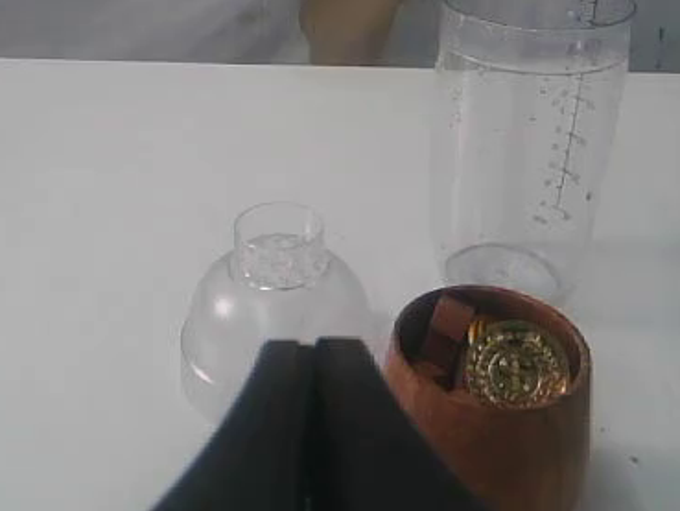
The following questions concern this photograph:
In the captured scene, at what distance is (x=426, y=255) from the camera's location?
504 millimetres

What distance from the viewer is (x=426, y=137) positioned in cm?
63.0

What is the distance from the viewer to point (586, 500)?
0.369m

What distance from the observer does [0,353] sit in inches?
16.88

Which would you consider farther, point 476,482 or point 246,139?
point 246,139

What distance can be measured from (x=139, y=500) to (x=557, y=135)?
0.234 meters

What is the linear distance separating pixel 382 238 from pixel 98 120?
0.251 m

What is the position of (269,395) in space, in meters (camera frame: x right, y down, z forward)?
(-0.008, 0.015, 0.100)

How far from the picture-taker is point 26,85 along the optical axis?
697mm

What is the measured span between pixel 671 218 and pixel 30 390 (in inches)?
14.44

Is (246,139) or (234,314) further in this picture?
(246,139)

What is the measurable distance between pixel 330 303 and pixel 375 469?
1.013ft

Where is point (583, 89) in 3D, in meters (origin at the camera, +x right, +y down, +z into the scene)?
(0.108, -0.074, 0.403)

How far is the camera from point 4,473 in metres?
0.369

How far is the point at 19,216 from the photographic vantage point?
533mm

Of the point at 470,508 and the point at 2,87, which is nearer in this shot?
the point at 470,508

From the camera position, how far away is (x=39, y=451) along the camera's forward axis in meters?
0.379

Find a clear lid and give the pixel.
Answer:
(273, 308)
